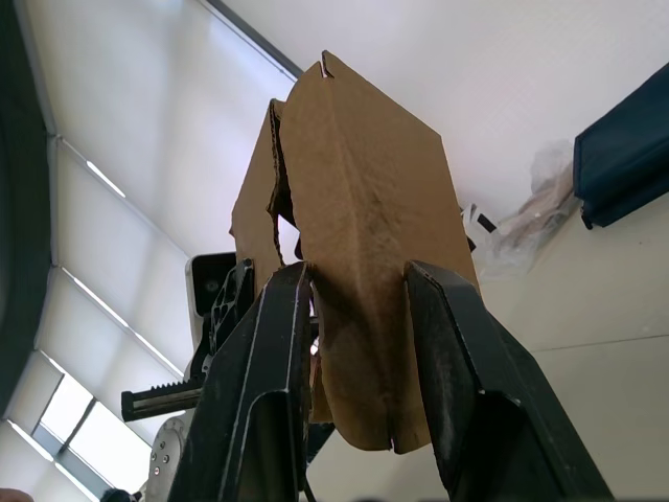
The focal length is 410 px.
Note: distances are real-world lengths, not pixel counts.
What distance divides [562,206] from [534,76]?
0.965 ft

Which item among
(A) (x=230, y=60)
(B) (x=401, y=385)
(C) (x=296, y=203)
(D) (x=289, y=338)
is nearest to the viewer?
(D) (x=289, y=338)

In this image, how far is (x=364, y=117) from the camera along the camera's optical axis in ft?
0.41

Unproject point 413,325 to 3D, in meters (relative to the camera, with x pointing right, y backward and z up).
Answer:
(0.018, -0.092, -0.018)

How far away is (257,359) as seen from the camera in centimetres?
6.3

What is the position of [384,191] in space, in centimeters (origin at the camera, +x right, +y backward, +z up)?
(1.4, -11.4, 1.5)

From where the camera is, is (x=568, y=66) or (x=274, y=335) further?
(x=568, y=66)

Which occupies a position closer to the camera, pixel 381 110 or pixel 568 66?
pixel 381 110

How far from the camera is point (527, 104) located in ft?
2.49

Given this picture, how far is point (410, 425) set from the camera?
0.305 feet

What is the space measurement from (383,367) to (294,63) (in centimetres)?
101.1

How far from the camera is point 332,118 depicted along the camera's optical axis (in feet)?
0.36

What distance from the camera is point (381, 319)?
0.308 feet

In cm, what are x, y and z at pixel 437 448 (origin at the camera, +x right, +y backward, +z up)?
(1.9, -7.3, -3.6)

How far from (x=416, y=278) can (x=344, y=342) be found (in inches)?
0.94

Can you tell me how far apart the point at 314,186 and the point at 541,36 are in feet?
2.42

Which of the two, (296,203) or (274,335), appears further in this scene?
(296,203)

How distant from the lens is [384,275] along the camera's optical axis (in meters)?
0.10

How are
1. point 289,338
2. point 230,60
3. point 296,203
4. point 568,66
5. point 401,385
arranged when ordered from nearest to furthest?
point 289,338, point 401,385, point 296,203, point 568,66, point 230,60

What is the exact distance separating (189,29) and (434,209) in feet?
3.72

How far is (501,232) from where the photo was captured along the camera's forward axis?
69.2cm

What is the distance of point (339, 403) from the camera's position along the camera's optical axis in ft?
0.32

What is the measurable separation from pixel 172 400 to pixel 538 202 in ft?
2.04
